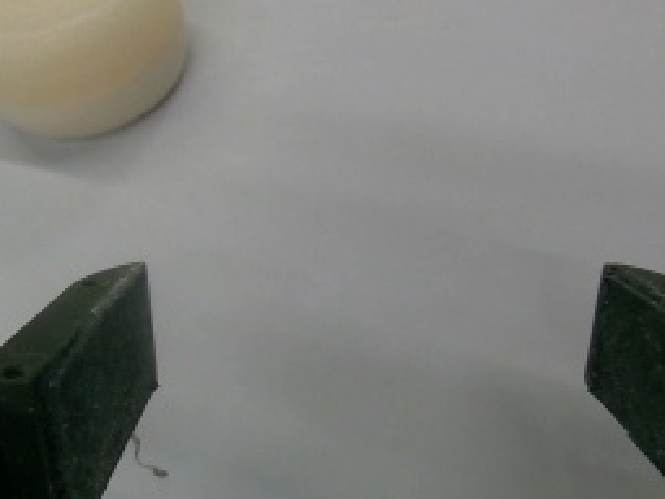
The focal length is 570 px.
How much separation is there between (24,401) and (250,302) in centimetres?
7.4

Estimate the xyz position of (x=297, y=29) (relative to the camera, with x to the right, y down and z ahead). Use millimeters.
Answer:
(-11, -70, 180)

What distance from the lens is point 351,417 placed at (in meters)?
0.118

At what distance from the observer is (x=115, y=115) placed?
0.159 m

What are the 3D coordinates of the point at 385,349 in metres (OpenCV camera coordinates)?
(0.012, 0.022, 0.125)

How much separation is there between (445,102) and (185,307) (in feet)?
0.295

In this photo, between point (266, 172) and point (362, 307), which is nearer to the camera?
point (362, 307)

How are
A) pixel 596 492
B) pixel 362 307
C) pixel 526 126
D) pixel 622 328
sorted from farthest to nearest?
pixel 526 126 → pixel 362 307 → pixel 596 492 → pixel 622 328

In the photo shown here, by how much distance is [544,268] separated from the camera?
0.131m

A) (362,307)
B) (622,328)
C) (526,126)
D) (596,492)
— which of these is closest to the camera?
(622,328)

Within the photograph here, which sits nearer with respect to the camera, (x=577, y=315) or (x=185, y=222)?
(x=577, y=315)

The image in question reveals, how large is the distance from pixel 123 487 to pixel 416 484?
0.199 ft

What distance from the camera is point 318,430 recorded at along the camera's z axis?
11.7 centimetres

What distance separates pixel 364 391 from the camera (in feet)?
0.396

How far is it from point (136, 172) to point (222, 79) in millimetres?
40

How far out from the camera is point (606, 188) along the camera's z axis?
0.140 meters

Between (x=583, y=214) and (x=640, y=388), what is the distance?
0.065m

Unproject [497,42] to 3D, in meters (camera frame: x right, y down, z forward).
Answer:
(0.049, -0.061, 0.169)

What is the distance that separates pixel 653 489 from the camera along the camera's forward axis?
0.349ft

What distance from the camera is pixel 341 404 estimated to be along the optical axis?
0.393 feet

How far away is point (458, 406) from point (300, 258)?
0.167 ft

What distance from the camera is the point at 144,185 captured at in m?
0.155
